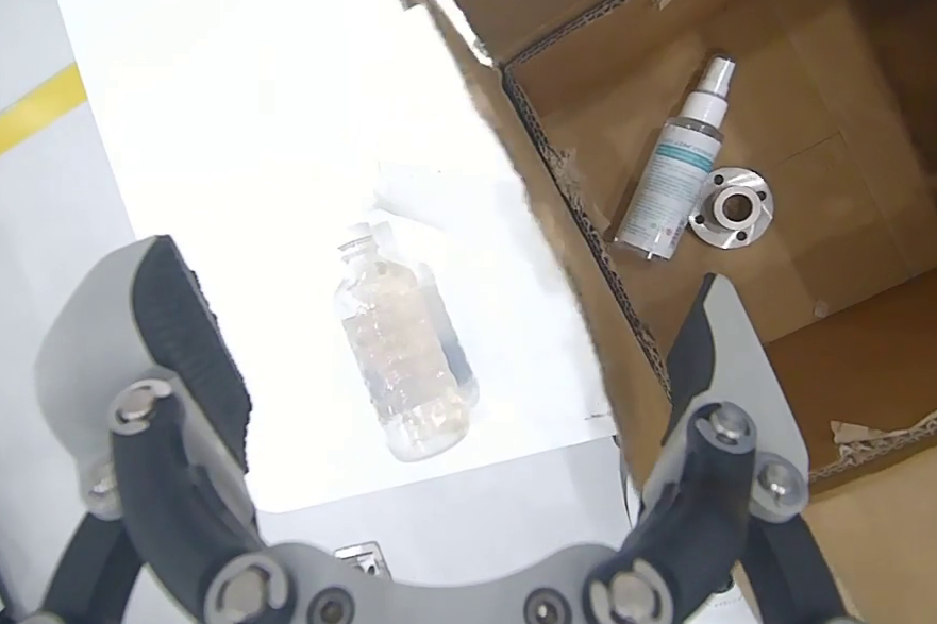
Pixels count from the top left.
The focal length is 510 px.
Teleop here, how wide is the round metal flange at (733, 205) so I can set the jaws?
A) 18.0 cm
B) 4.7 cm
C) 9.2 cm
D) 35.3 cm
B)
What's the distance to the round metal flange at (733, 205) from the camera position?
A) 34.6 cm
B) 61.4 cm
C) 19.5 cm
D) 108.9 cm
A)
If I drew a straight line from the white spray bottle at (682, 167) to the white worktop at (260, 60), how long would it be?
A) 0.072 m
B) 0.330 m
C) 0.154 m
B)
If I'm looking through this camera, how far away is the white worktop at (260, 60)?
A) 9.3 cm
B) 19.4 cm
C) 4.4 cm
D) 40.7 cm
D)
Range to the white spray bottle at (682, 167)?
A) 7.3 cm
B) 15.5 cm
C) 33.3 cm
C)
